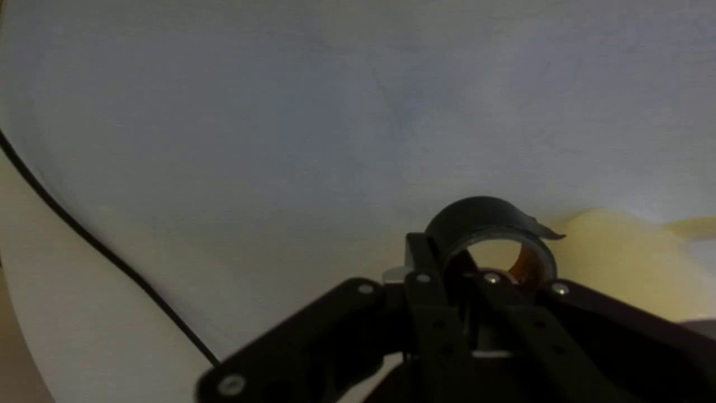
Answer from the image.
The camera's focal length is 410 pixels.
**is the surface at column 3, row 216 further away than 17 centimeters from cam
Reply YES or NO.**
YES.

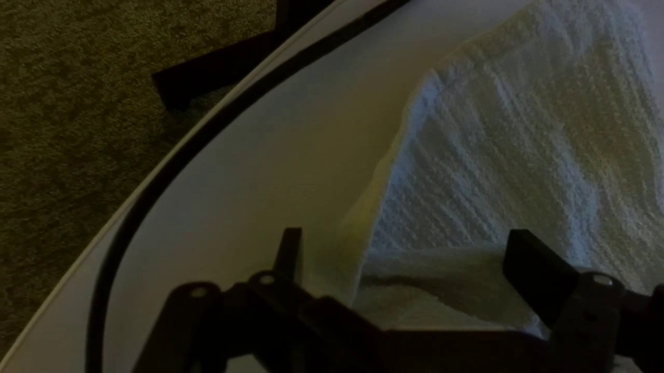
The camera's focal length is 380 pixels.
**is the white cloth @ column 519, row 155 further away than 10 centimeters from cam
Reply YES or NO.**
YES.

